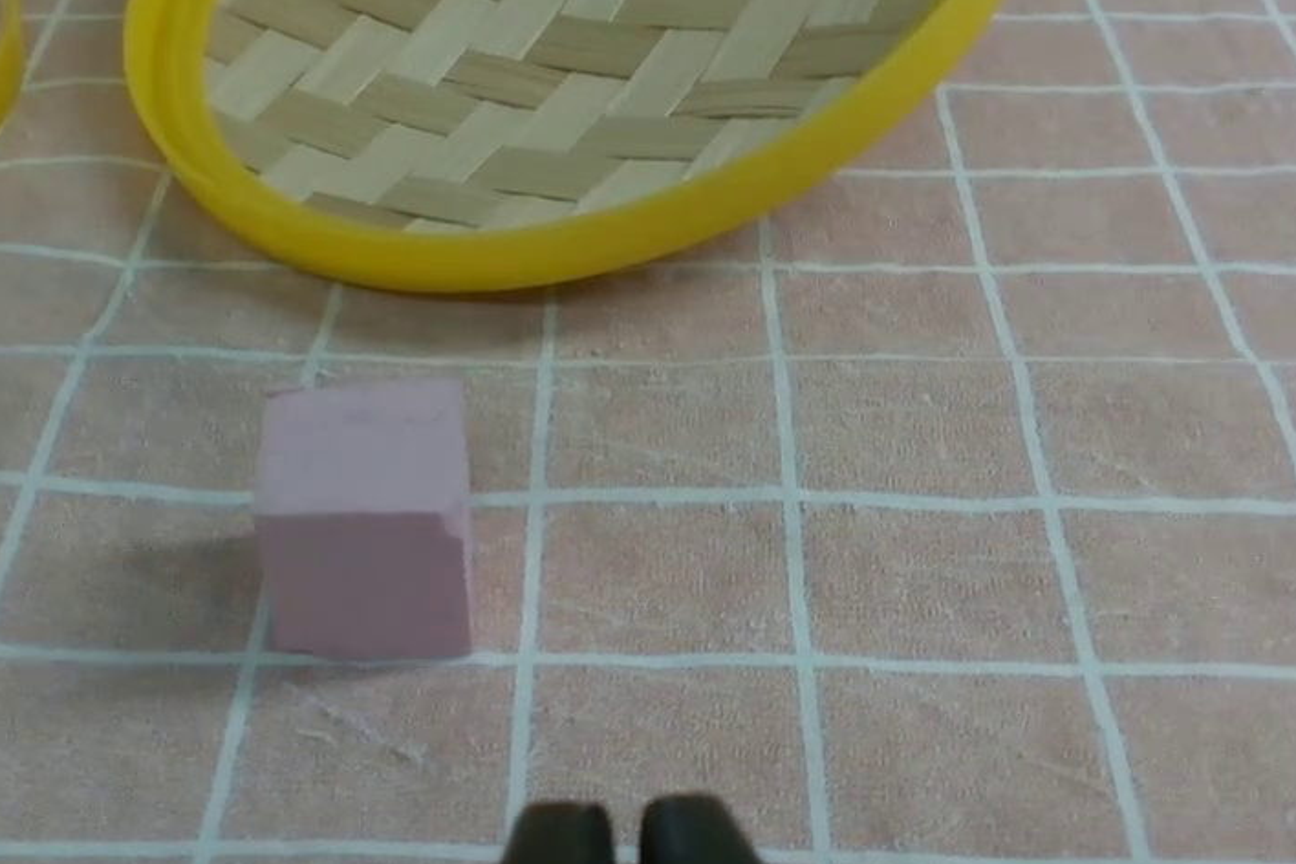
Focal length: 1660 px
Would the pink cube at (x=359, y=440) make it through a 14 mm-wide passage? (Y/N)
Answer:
N
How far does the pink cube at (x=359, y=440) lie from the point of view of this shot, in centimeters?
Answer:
The depth is 28.6 cm.
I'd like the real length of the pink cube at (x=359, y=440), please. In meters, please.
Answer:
Around 0.049 m, longest side.
